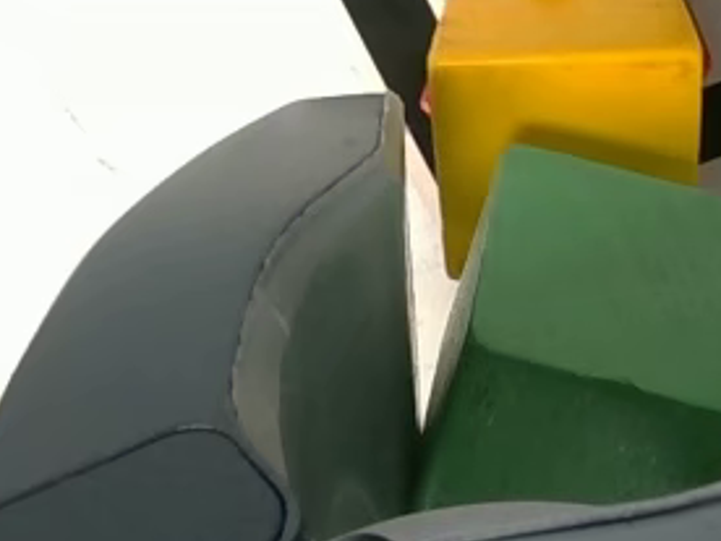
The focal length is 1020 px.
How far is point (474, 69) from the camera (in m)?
0.15
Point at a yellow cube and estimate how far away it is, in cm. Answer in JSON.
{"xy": [581, 66], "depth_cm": 14.9}
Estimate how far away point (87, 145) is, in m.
0.26
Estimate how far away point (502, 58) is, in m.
0.15
